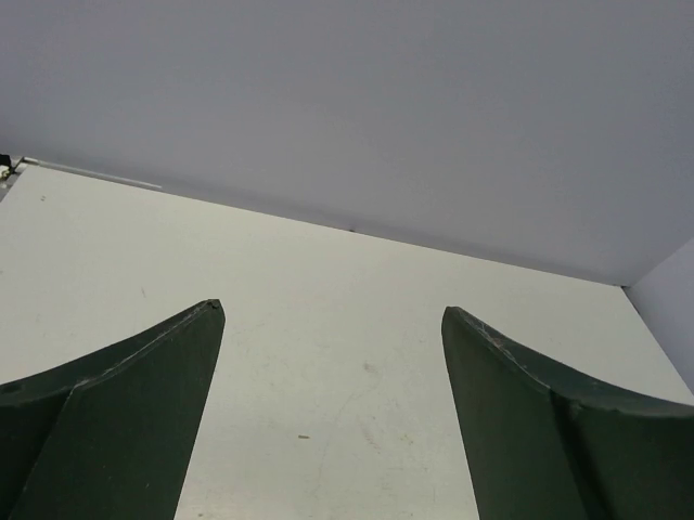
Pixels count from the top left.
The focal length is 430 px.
How distant is the spot at (170,134) from the spot at (139,380), in cm? Reply in plain English.
=> Straight-line distance, the spot at (139,380) to the spot at (170,134): 57.0 cm.
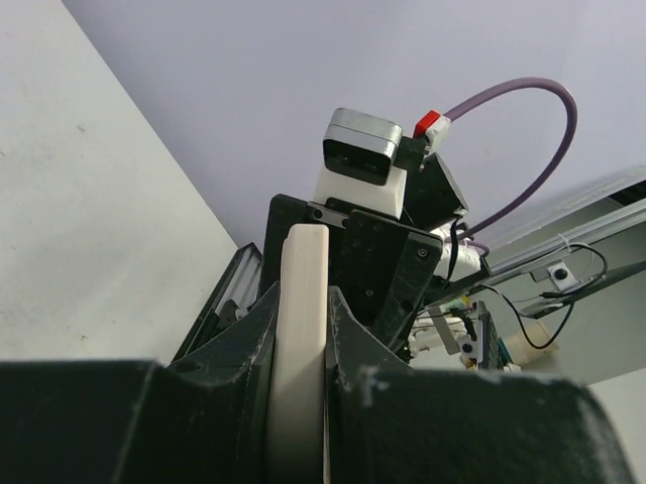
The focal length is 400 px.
How distant is the spot at (43,395) from the spot at (482,327), in cm? Reply in plain English.
=> Straight-line distance, the spot at (482,327) to the spot at (43,395): 84.0 cm.
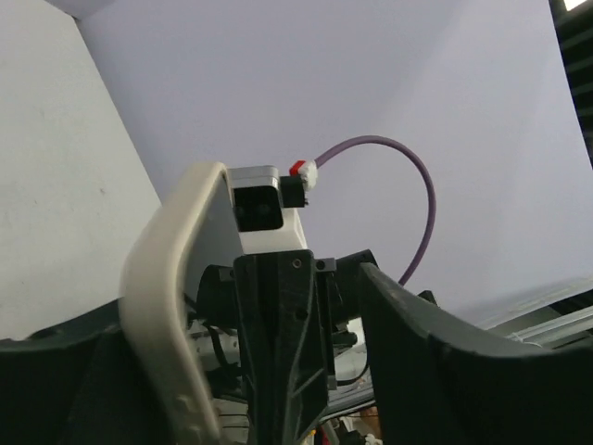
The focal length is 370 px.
How distant is the spot at (249,22) from the spot at (408,365), in cm? Reply in plain English.
=> Straight-line distance, the spot at (408,365) to the spot at (249,22): 83.4 cm.
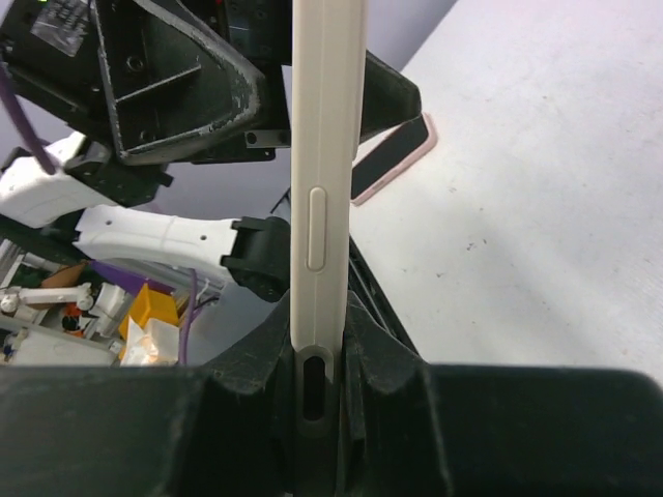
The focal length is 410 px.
How distant is the spot at (646,321) from the spot at (243,15), in cm? Reply in plain English.
=> Straight-line distance, the spot at (243,15) to the spot at (646,321): 31.5 cm.
